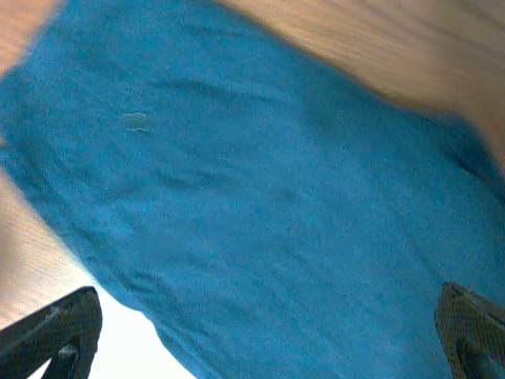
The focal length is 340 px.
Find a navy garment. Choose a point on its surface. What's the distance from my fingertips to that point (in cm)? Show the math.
Where the fingertips would meet: at (264, 313), depth ≈ 9.5 cm
Navy garment: at (271, 208), depth ≈ 28.9 cm
Forward = object depth - fingertip depth = 28.9 - 9.5 = 19.4 cm
Right of the fingertips ≈ 0.6 cm
Down from the fingertips ≈ -1.7 cm
Distance = √(forward² + right² + down²) = √(19.4² + 0.6² + (-1.7)²) = 19.5 cm
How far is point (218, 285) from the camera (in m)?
0.294
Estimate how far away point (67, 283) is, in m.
0.313
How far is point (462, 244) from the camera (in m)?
0.296
